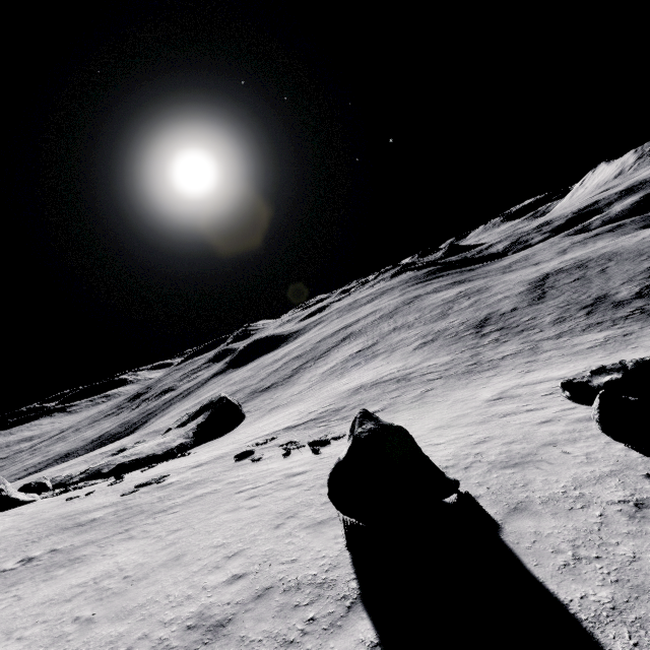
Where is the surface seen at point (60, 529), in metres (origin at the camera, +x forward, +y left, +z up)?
(15.87, 12.92, -9.99)

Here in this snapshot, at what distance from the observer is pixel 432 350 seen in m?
38.3

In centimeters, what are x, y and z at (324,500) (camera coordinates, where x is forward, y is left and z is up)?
(1030, 2, -555)

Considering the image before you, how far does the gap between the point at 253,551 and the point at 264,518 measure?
5.77 feet

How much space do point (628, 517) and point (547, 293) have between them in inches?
1729

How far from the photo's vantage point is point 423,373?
2970cm

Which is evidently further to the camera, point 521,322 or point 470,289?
point 470,289

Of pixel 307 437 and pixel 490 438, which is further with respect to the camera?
pixel 307 437

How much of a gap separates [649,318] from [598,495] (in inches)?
1088

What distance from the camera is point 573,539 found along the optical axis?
596cm

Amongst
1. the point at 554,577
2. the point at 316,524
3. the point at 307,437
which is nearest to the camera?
the point at 554,577

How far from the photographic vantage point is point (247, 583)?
7.30 m

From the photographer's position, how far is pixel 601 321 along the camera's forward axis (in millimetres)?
28578

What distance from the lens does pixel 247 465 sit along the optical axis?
1812 centimetres

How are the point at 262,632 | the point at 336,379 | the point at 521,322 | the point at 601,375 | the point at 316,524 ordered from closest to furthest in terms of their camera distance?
the point at 262,632, the point at 316,524, the point at 601,375, the point at 521,322, the point at 336,379

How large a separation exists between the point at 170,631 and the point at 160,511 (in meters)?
8.72

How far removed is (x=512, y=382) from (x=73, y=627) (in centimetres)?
2192

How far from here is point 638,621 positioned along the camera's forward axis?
14.3 feet

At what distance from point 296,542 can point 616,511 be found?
7018 millimetres

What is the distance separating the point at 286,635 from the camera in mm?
5707

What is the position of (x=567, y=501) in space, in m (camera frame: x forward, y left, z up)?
(7.03, -5.24, -3.81)

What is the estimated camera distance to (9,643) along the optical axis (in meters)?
7.83

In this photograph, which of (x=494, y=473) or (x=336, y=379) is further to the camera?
(x=336, y=379)
